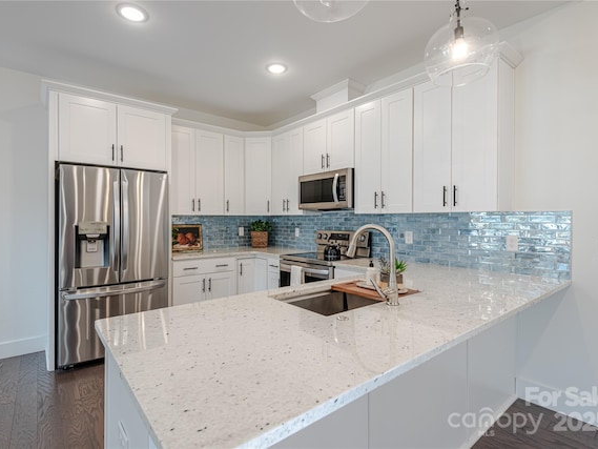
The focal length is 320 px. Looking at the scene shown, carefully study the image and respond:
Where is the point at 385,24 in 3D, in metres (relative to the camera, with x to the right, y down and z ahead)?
(0.62, -1.43, 2.30)

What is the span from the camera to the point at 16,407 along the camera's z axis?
2.19m

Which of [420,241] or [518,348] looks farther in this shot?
[420,241]

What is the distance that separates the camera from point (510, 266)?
232cm

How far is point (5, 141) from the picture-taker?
2967 mm

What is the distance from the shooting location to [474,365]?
6.03 feet

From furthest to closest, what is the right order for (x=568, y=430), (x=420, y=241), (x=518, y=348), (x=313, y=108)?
(x=313, y=108)
(x=420, y=241)
(x=518, y=348)
(x=568, y=430)

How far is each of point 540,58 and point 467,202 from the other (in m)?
1.09

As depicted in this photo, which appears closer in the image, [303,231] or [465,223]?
[465,223]

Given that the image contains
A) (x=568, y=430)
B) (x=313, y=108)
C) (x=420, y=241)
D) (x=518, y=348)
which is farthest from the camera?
(x=313, y=108)

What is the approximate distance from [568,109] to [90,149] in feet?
12.1

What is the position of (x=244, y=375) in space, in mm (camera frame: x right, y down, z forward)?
(-137, 380, 802)

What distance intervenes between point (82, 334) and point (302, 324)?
2.52m

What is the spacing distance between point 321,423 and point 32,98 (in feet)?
12.6

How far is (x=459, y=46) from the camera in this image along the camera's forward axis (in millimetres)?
1405

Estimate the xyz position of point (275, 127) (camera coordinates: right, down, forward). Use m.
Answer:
(-0.34, -1.42, 4.69)

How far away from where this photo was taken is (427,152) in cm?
254

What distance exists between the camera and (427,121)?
8.27ft

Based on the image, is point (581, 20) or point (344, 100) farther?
point (344, 100)

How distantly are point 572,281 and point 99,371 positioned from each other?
3652mm

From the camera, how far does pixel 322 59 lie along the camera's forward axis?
2.77 m

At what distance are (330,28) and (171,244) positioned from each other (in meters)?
2.58

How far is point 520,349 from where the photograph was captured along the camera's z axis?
91.9 inches
